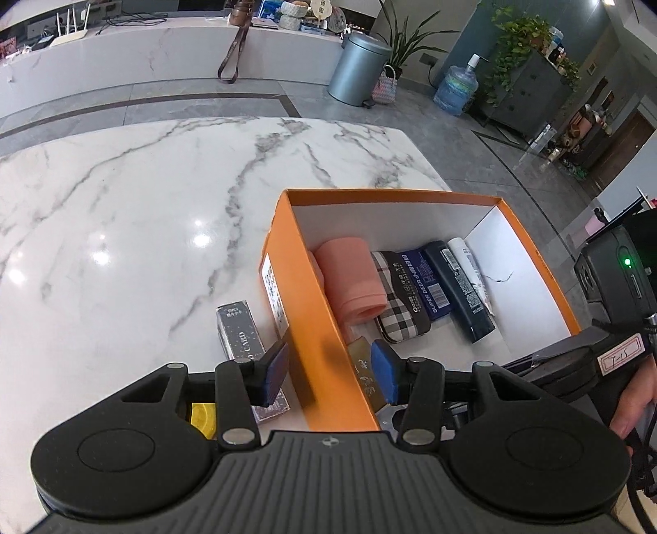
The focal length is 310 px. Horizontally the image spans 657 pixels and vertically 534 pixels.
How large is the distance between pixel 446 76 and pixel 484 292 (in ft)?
8.110

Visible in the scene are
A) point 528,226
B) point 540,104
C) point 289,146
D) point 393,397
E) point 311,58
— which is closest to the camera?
point 393,397

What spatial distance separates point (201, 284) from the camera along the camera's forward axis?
0.928 ft

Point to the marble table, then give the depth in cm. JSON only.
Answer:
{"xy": [123, 230], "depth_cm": 27.9}

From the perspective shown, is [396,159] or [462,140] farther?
[462,140]

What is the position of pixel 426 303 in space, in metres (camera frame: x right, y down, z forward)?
(0.112, 0.033, 0.344)

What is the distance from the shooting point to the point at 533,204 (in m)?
1.791

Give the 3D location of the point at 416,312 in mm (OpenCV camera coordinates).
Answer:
(95, 41, 322)

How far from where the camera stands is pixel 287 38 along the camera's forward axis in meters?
1.266

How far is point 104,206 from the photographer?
0.285m

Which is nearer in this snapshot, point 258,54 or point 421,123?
point 258,54

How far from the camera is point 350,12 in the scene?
1.408 m

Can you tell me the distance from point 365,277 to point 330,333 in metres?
0.116

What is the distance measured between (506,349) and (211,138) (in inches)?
20.71

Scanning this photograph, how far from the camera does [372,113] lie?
5.209ft

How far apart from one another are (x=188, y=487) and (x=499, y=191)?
6.537ft

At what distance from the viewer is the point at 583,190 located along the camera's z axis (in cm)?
311.9

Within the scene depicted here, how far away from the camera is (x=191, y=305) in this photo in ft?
0.878

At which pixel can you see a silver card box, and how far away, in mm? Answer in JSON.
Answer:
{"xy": [242, 333], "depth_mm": 212}
